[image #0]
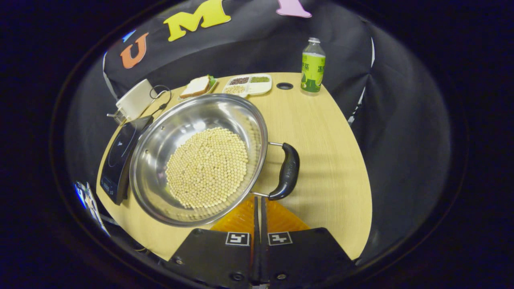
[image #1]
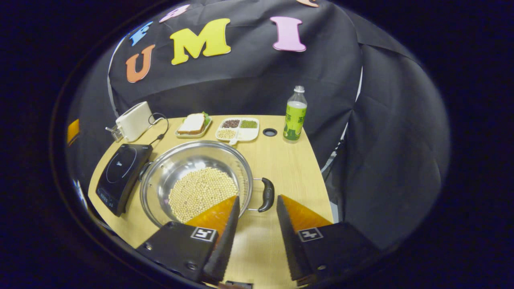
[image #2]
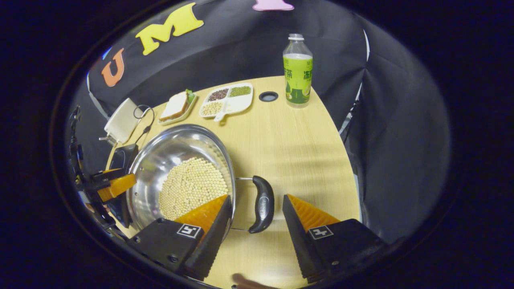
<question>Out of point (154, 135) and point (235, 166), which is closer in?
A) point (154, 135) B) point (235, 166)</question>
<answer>B) point (235, 166)</answer>
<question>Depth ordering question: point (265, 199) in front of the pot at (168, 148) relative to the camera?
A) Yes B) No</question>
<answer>A) Yes</answer>
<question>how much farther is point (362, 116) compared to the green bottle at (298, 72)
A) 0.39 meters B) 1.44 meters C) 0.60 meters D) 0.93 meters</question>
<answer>A) 0.39 meters</answer>
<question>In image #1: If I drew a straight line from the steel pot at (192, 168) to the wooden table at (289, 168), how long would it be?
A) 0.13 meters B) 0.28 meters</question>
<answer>B) 0.28 meters</answer>
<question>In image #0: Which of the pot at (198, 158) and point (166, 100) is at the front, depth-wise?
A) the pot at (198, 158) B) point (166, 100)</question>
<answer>A) the pot at (198, 158)</answer>
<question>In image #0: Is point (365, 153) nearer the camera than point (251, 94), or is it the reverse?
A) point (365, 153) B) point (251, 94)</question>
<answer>B) point (251, 94)</answer>
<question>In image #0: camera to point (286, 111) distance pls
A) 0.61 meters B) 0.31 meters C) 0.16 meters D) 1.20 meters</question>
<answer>B) 0.31 meters</answer>
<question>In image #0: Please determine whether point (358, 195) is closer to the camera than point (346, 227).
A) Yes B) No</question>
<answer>B) No</answer>
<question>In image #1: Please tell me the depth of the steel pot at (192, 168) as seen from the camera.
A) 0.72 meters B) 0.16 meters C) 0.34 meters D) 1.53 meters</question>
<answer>C) 0.34 meters</answer>
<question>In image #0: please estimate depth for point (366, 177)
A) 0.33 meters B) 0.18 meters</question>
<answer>B) 0.18 meters</answer>
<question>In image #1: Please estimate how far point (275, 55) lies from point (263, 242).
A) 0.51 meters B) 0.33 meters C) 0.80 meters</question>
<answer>C) 0.80 meters</answer>
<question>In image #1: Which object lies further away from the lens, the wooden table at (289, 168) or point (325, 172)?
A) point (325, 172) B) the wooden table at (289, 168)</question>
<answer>A) point (325, 172)</answer>
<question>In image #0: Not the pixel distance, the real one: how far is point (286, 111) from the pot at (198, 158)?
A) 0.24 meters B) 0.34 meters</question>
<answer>A) 0.24 meters</answer>
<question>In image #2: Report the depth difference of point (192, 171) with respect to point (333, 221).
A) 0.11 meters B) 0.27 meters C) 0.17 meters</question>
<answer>C) 0.17 meters</answer>
